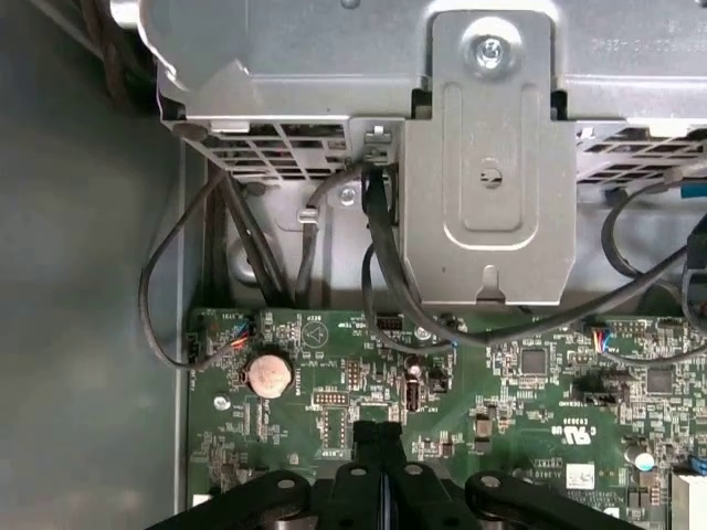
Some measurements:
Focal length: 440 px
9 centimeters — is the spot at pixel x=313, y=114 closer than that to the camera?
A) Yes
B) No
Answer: B
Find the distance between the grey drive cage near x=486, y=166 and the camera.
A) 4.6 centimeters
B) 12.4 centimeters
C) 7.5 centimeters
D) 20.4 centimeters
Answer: B
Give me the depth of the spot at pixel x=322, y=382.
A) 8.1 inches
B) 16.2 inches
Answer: A
